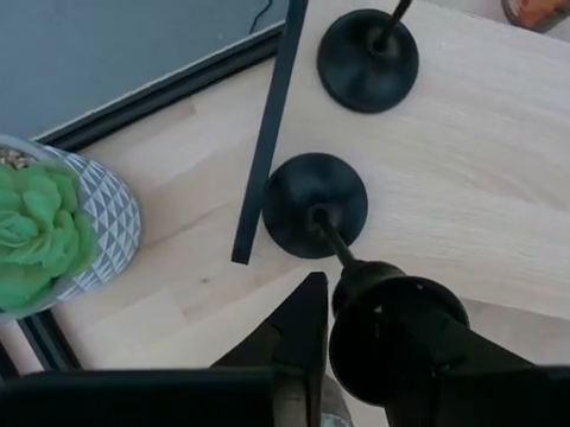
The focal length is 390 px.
Estimate depth: point (434, 43). Answer: About 26.1 centimetres
Between point (366, 110) and point (190, 136), which is at greater depth? Answer: Point (190, 136)
What is the distance between the camera and point (42, 82)? Answer: About 122.1 centimetres
Depth of point (74, 363) from the viewer? Answer: About 38.5 centimetres
